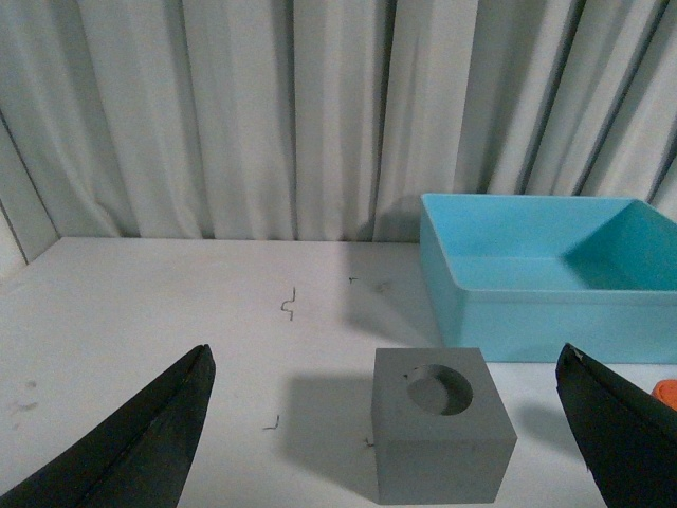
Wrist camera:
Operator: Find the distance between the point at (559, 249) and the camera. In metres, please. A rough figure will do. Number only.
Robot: 0.63
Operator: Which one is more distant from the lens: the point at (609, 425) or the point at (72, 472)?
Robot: point at (609, 425)
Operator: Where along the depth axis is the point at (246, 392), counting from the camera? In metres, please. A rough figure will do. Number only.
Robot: 0.42
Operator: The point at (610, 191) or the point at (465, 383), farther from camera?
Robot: point at (610, 191)
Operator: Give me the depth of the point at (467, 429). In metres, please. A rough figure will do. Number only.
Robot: 0.29
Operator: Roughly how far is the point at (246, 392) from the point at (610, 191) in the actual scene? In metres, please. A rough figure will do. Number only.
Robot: 0.59
